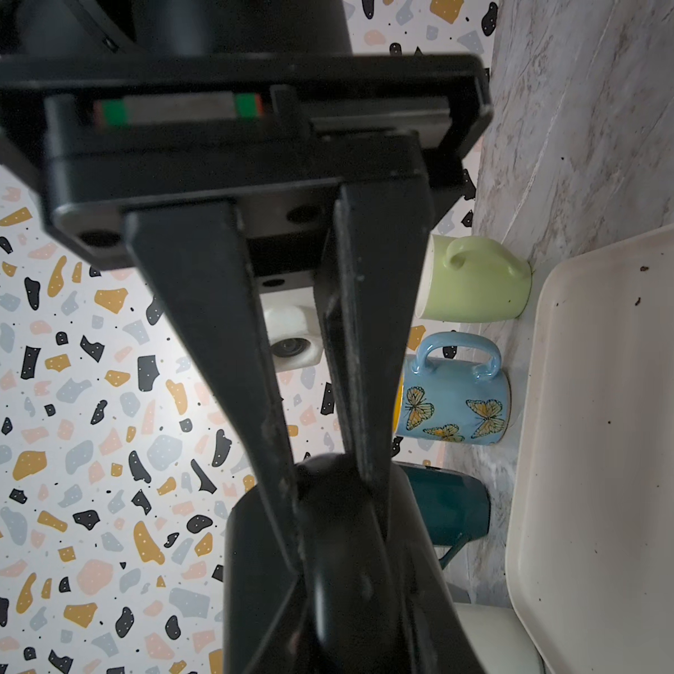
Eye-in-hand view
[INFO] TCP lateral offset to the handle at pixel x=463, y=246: 0.090 meters right
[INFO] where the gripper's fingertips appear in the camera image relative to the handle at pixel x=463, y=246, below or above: Below
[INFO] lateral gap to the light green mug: 0.110 meters right
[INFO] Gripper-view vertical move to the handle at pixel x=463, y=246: Up
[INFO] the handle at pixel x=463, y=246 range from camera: 0.330 meters
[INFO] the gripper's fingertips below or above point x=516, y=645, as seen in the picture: Above
